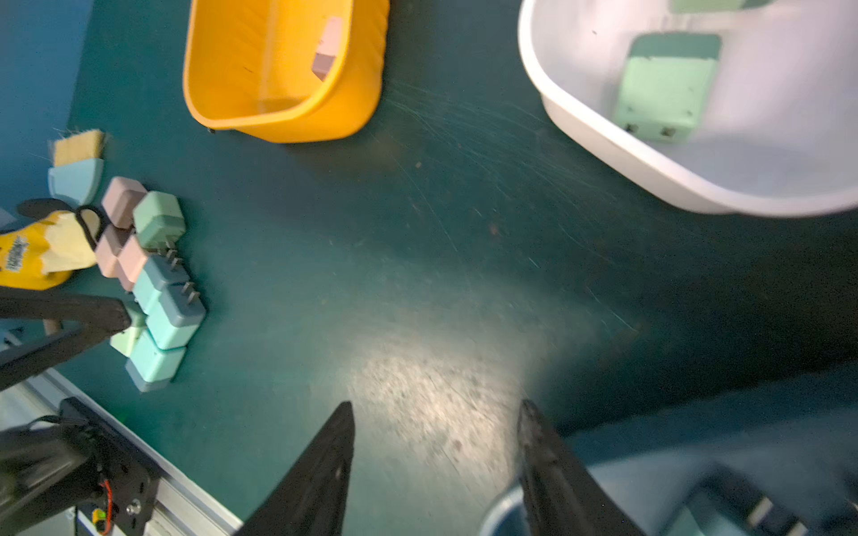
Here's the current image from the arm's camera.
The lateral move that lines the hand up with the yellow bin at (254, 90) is 179 mm left.
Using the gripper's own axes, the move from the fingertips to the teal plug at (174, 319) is 254 mm left, 95 mm down and 172 mm forward.
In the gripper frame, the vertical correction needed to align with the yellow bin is 91 mm up.
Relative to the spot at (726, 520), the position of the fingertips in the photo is higher.
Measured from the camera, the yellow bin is 297 mm away.
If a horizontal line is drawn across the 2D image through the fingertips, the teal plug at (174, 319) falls above it.
